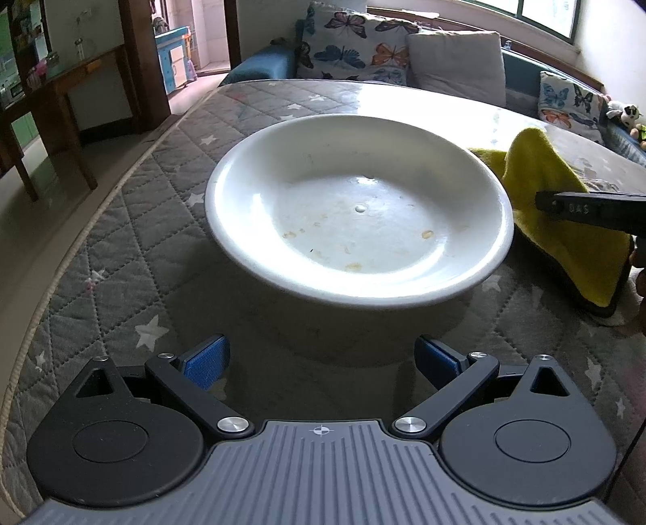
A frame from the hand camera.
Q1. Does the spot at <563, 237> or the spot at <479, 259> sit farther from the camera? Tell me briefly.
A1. the spot at <563, 237>

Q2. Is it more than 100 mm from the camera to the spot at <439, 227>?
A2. yep

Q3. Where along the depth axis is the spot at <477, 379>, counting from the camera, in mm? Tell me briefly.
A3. Roughly 76 mm from the viewpoint.

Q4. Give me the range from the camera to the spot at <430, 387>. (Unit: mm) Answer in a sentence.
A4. That's 153 mm.

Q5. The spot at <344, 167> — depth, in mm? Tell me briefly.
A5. 275 mm or so.

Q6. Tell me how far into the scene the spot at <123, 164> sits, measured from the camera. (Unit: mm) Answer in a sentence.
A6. The spot at <123, 164> sits about 1596 mm away.

